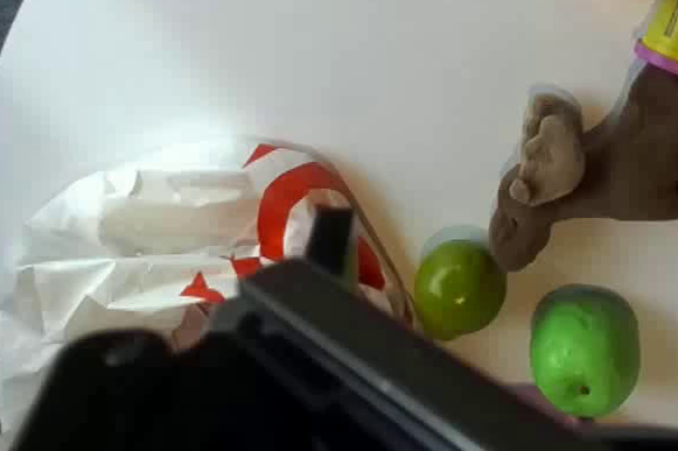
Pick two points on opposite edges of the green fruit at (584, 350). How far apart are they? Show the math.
Actual size ≈ 7.4 cm
Edges: (530, 350), (638, 350)
Apparent size = 638 - 530 = 108 px
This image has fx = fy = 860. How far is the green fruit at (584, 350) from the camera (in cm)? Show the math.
Depth = focal length * actual size / apparent size = 860 * 7.4 / 108 = 58.9 cm
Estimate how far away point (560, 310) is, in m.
0.60
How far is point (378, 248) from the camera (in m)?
0.63
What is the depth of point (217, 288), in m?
0.60
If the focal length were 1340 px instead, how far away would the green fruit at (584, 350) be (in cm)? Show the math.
Depth = focal length * actual size / apparent size = 1340 * 7.4 / 108 = 91.8 cm
